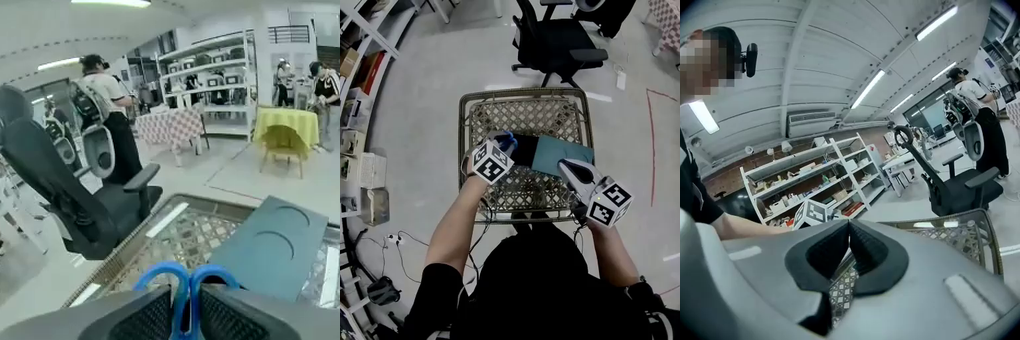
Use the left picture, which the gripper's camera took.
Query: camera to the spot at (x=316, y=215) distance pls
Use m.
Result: 0.261 m
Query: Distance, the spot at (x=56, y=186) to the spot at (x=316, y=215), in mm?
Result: 803 mm
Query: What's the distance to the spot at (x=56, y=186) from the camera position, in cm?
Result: 56.8 cm
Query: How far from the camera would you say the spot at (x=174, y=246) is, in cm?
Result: 38.0 cm
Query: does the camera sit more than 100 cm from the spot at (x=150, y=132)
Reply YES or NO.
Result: YES
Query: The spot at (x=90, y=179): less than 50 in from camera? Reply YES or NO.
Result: NO
